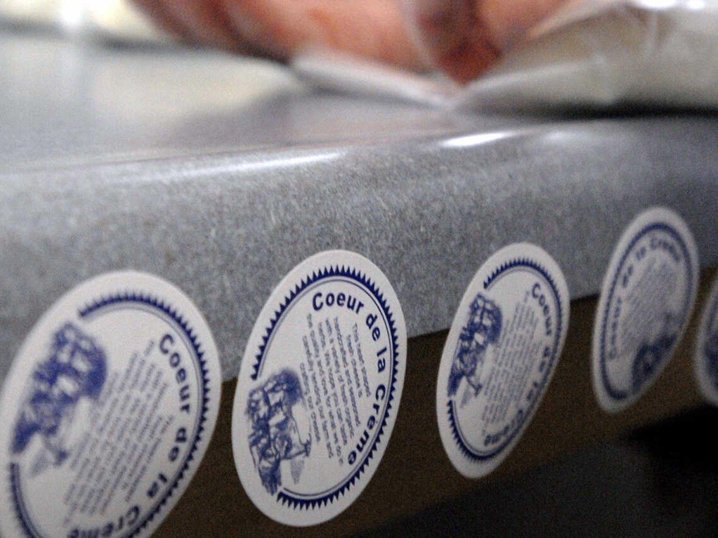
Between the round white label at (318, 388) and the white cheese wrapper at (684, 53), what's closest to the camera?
the round white label

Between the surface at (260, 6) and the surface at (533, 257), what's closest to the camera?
the surface at (533, 257)

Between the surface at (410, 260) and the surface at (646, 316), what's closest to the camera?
the surface at (410, 260)

